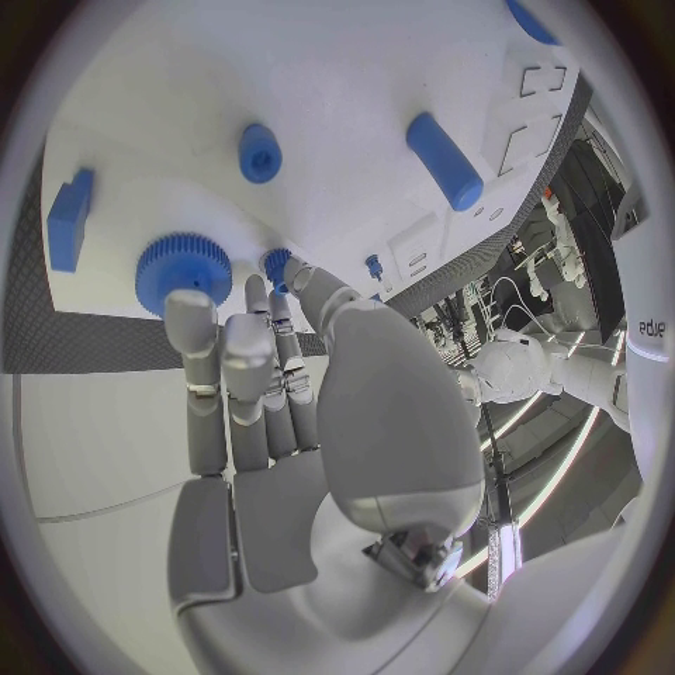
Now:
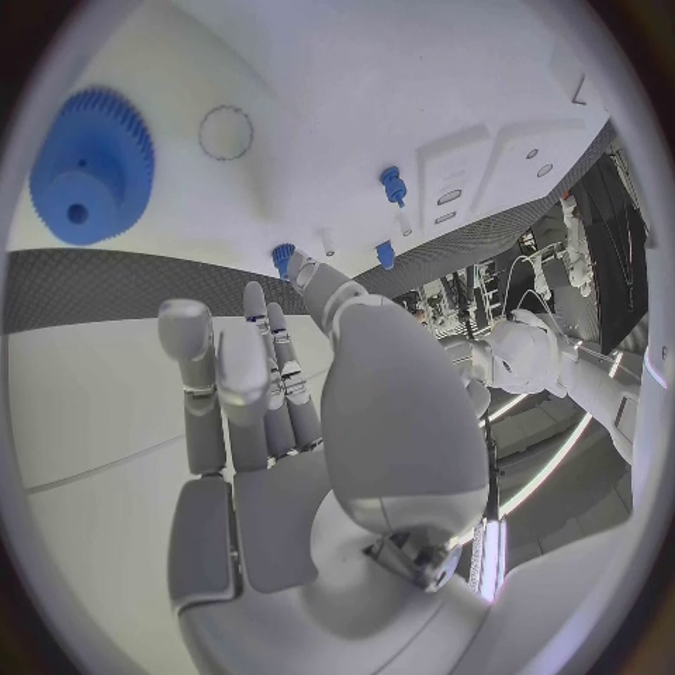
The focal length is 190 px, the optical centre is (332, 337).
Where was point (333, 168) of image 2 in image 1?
[334, 267]
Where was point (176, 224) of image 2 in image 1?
[232, 308]
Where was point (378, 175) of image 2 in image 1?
[364, 260]
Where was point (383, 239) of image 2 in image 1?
[372, 295]
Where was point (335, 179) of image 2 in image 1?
[335, 272]
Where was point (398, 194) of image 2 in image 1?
[377, 273]
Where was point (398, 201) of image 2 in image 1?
[378, 277]
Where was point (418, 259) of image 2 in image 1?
[406, 299]
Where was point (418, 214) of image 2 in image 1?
[397, 274]
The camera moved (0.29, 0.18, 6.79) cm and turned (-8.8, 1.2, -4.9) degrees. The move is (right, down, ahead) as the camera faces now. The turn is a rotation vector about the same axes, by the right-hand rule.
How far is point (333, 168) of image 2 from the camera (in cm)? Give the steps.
Same point in image 1: (334, 267)
Lens distortion: too large to triangulate
Depth by eye ≈ 9.6 cm
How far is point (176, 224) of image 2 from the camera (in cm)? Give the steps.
Same point in image 1: (232, 308)
Lens distortion: too large to triangulate
Depth by eye ≈ 8.4 cm
